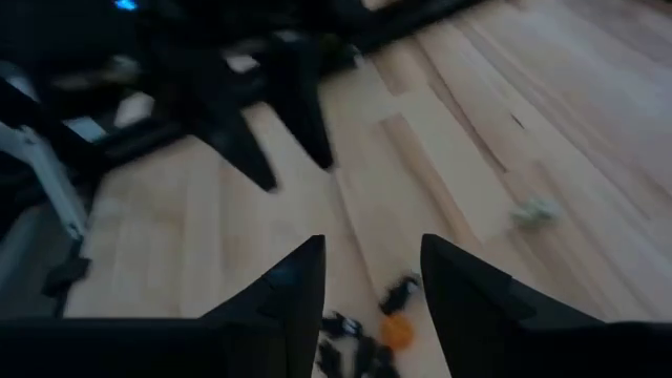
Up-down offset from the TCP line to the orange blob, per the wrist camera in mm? In the gripper frame, the vertical correction needed to align with the orange blob is 122 mm down.
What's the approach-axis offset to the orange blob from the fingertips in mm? Along the tool axis, the orange blob sits beyond the tool tip by 102 mm.
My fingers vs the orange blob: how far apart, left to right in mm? The lateral offset of the orange blob from the gripper fingertips is 31 mm right.
